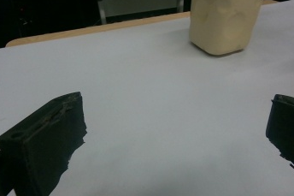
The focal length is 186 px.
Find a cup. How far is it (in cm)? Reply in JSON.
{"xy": [226, 20], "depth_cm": 25.4}
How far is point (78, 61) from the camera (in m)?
0.295
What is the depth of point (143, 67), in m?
0.277
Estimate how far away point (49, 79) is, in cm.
25.6
